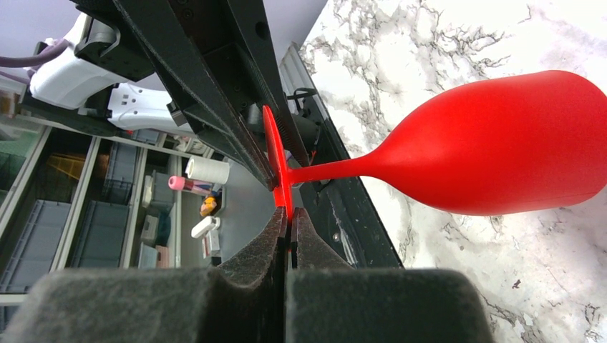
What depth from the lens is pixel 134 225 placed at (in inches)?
81.36

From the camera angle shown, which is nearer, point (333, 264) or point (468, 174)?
point (333, 264)

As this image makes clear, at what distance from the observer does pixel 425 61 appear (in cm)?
37.8

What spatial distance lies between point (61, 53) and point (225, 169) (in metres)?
0.591

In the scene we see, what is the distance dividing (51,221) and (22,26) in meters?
1.736

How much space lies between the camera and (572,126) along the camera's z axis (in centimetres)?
13.9

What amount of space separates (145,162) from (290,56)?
2203 mm

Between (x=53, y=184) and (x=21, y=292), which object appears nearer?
(x=21, y=292)

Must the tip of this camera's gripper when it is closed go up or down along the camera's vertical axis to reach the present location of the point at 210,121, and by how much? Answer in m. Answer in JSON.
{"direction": "up", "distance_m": 0.050}

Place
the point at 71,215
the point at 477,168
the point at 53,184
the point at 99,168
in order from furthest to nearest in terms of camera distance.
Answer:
1. the point at 99,168
2. the point at 53,184
3. the point at 71,215
4. the point at 477,168

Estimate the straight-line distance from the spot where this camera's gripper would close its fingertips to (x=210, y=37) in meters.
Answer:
0.114

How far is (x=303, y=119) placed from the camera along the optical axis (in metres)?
0.517

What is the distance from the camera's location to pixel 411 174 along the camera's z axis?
14.5 cm

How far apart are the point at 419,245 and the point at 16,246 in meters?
2.195

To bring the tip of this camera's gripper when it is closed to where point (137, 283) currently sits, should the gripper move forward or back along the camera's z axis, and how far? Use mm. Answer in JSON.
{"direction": "back", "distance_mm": 116}

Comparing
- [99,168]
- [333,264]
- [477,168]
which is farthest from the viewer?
[99,168]

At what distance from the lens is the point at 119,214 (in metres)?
2.068

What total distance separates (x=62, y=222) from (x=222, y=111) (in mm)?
2270

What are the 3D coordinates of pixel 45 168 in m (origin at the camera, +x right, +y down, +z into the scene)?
(-1.835, -0.032, 2.167)

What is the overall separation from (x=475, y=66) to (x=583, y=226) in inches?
7.10

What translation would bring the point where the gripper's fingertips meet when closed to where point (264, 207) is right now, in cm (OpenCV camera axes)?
(-8.2, 5.4, 51.7)

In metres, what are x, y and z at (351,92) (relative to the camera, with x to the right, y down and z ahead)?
(0.073, -0.129, 0.493)

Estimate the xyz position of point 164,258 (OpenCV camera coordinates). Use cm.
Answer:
(-94.5, 56.9, 206.9)

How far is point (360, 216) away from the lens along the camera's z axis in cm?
42.2

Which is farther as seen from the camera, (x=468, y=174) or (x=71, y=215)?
(x=71, y=215)

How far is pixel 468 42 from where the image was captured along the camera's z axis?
0.333 metres

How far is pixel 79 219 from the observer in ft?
6.310
